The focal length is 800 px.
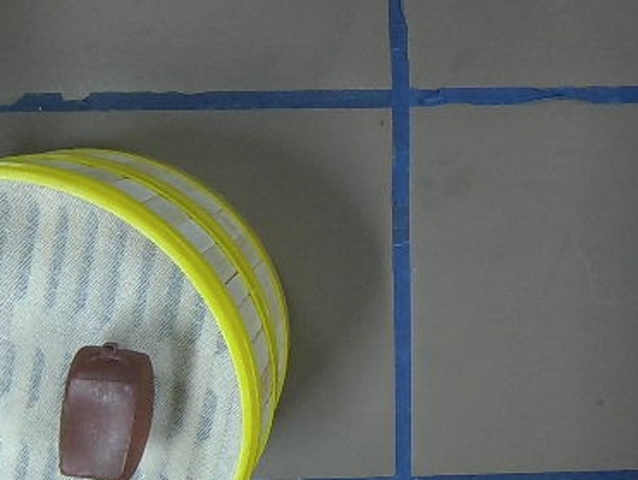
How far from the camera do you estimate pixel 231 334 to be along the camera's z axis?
0.355 meters

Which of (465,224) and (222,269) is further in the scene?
(465,224)

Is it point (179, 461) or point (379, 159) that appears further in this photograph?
point (379, 159)

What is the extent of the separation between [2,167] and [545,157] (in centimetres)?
28.2

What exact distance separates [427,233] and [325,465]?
0.521 ft

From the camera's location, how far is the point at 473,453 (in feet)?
1.597

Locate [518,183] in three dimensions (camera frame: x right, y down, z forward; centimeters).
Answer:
(11.6, -3.3, 46.0)

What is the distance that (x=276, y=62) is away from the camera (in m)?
0.460

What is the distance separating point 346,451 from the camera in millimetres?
492

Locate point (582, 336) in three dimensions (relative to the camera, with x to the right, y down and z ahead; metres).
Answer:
(0.160, 0.058, 0.471)

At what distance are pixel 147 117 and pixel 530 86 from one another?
8.54 inches

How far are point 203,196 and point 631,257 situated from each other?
0.821 feet

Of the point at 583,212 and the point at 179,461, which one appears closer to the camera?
the point at 179,461

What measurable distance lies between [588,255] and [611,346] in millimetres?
59

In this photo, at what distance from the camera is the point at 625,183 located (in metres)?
0.455

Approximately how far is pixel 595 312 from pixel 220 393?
0.228 m

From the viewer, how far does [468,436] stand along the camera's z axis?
19.10 inches

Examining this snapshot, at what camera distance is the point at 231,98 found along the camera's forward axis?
1.523 feet

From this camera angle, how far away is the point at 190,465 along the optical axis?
40.6 cm

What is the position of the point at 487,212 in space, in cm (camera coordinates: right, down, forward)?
(9.8, -1.6, 46.3)

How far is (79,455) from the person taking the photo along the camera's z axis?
0.387m
